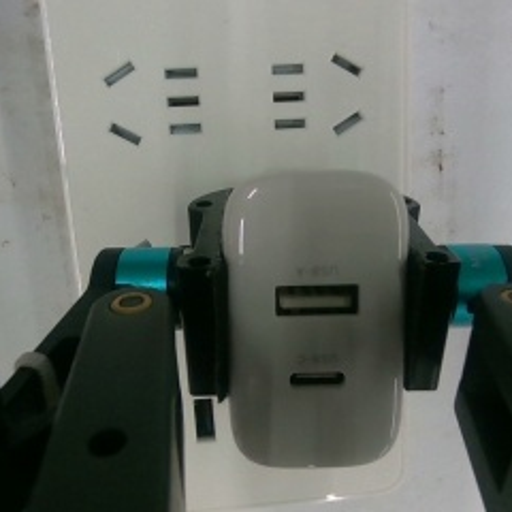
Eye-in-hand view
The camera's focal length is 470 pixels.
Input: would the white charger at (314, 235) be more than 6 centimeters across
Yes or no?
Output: No.
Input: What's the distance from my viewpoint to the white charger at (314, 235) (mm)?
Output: That's 87 millimeters.
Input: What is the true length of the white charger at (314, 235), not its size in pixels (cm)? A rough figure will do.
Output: Roughly 6 centimeters at its longest.
